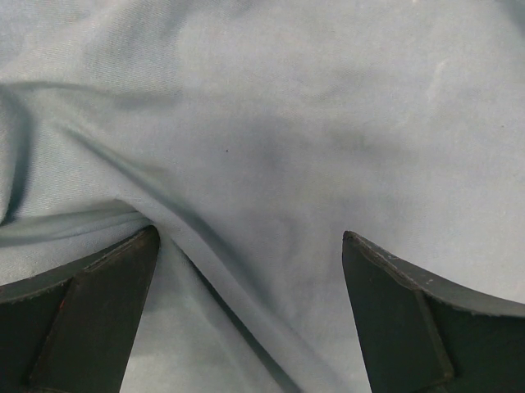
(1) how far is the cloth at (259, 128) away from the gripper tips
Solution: 5.3 cm.
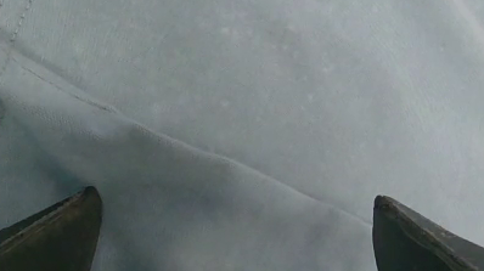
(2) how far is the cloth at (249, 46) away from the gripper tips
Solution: 6.4 cm.
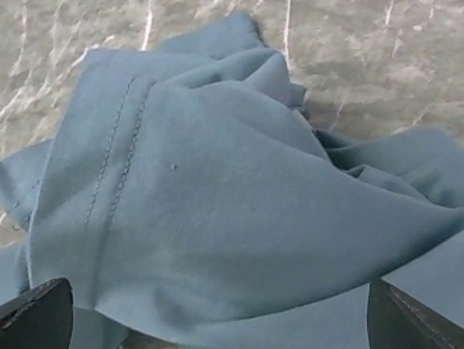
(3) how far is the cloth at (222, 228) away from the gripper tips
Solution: 3.1 cm.
